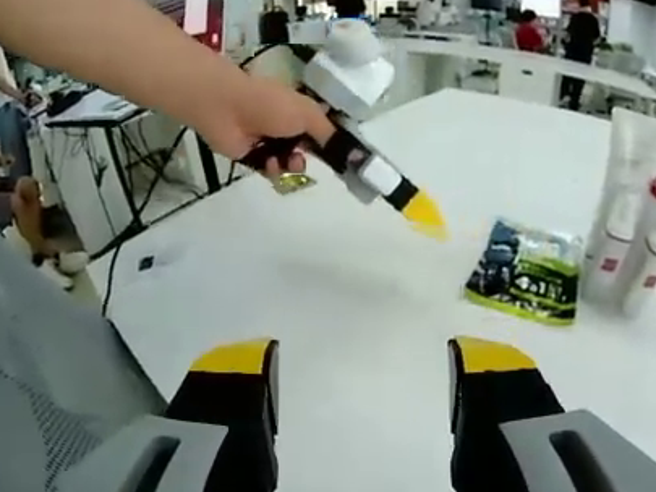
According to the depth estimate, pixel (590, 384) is 20.8 cm from the camera.
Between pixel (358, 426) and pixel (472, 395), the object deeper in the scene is pixel (358, 426).
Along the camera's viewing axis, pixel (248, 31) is 373.8 cm out.
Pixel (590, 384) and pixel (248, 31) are 472.8 cm apart.
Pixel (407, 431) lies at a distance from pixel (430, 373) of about 5.6 cm.
